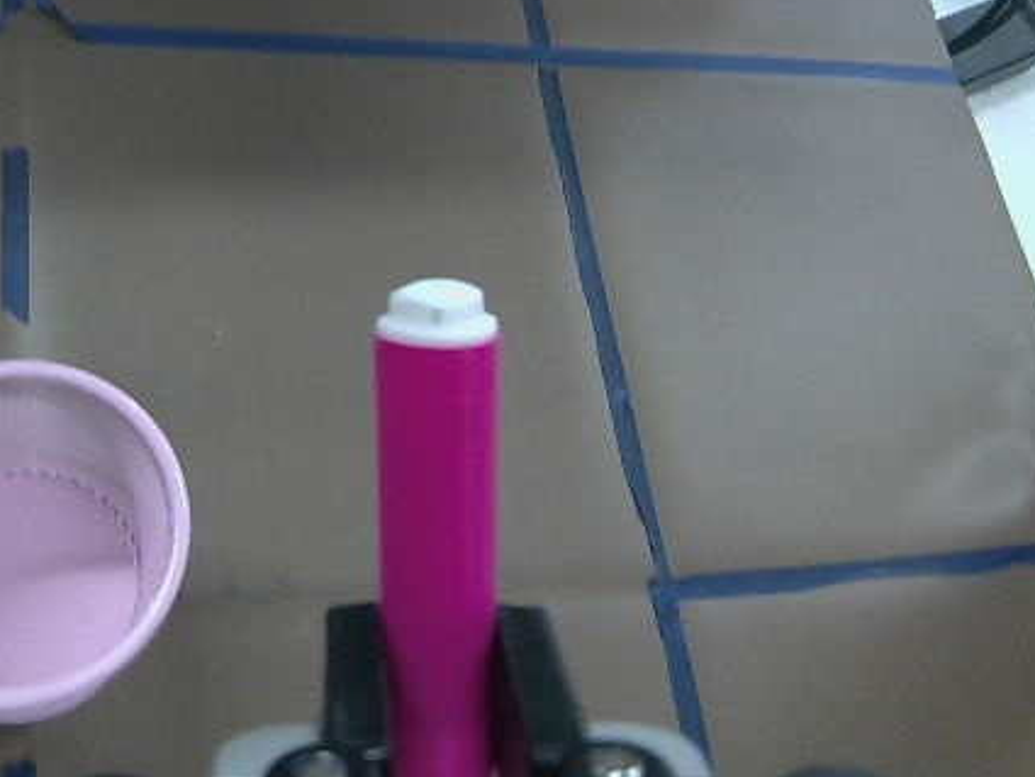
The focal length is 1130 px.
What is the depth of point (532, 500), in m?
0.439
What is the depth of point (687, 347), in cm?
48.6
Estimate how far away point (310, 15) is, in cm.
51.1
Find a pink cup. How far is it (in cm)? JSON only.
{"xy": [15, 510], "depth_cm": 38.7}
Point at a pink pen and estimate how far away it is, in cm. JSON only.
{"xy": [437, 339], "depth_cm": 13.7}
